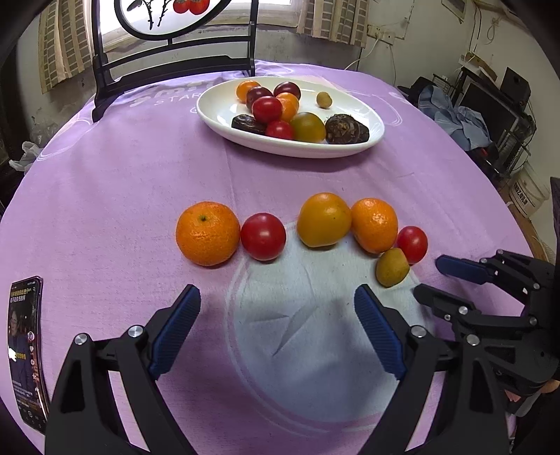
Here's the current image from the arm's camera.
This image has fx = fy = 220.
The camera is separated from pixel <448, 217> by 0.198 meters.
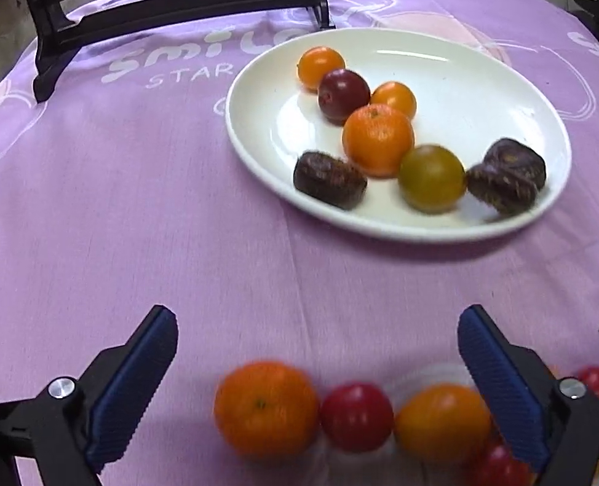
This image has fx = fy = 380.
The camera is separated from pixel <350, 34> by 0.315 meters.
